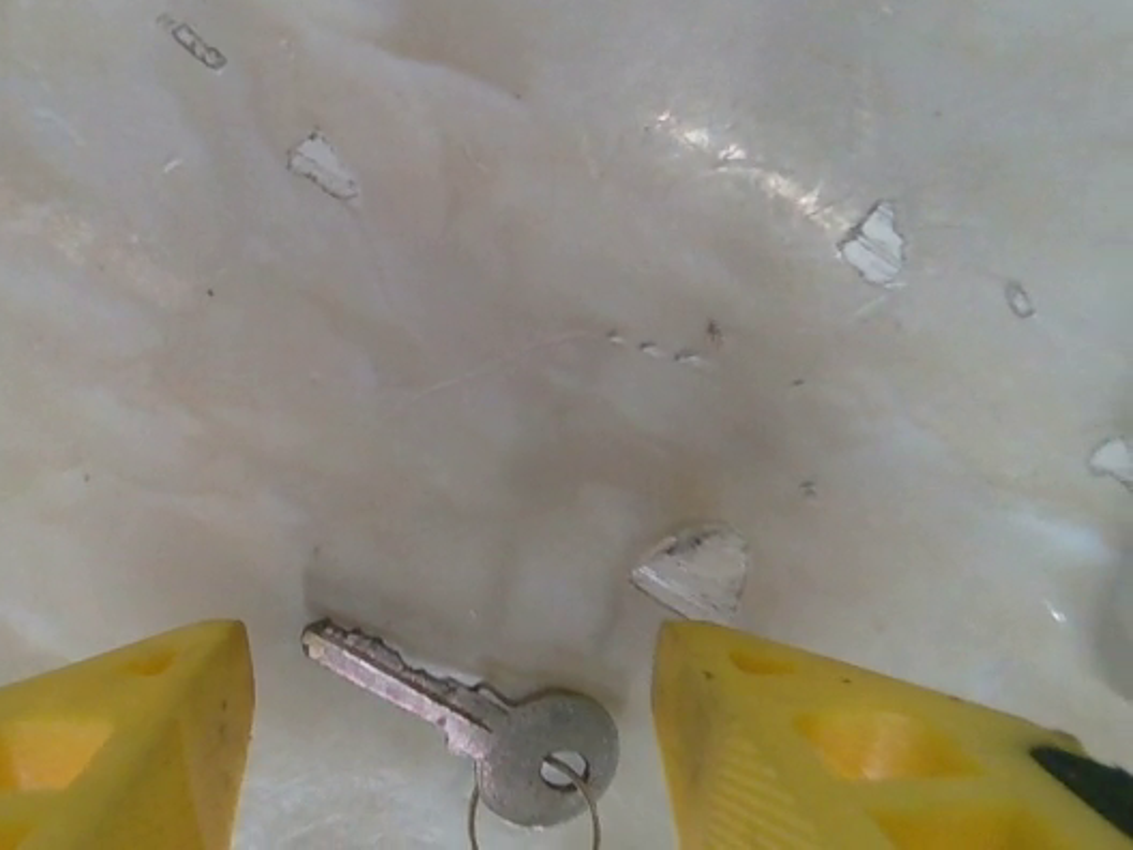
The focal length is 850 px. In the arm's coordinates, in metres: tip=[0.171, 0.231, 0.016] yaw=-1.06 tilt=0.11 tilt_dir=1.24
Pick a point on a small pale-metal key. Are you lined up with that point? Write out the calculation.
Small pale-metal key: pixel (511, 737)
Where the gripper would land: (457, 608)
Error right in the picture: about 0.007 m
Error up in the picture: about -0.020 m
Picture right, in the arm's axes = (cos(yaw), sin(yaw)) = (cos(-1.06), sin(-1.06)) = (0.489, -0.872)
Picture up, in the arm's axes = (-sin(yaw), cos(yaw)) = (0.872, 0.489)
Move = error right * picture right + error up * picture up = 0.007 * (0.489, -0.872) + (-0.020) * (0.872, 0.489) = (-0.014, -0.016) m
Goal = tip + move = (0.171, 0.231) + (-0.014, -0.016) = (0.157, 0.215) m
Length of the move = sqrt((-0.014)^2 + (-0.016)^2) = 0.021 m
Lined up (within 0.02 m)? 0.021 >= 0.02, so no
